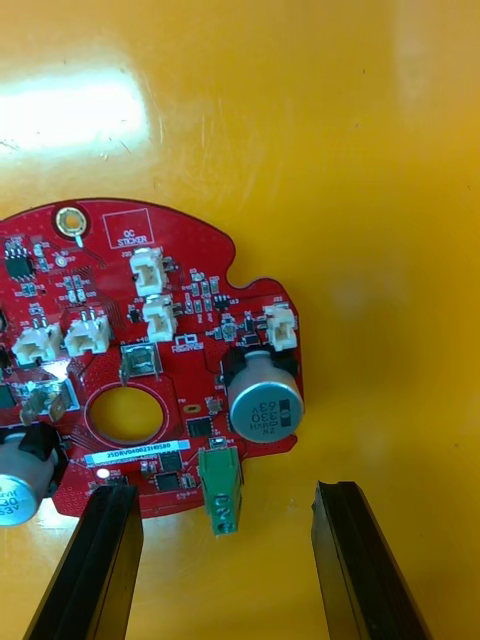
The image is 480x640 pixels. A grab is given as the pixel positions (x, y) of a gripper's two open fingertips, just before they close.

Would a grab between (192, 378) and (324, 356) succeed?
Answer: Yes

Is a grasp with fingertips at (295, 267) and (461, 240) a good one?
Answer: No

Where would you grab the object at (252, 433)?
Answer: [[173, 375], [341, 349]]

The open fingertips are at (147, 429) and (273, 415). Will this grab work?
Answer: No

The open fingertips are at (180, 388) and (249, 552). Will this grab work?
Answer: No

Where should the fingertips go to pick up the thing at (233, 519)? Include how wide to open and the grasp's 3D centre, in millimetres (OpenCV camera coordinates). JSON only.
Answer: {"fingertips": [[160, 488], [277, 473]], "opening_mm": 32, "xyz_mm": [-3, 46, 107]}

